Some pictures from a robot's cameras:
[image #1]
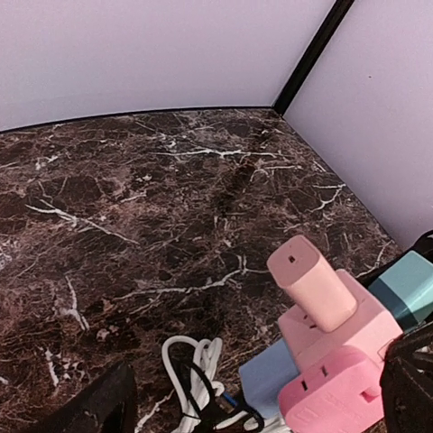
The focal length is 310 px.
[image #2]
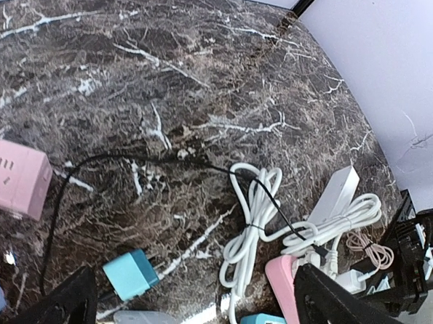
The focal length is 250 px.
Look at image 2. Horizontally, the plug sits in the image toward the left.
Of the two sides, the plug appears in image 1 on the right.
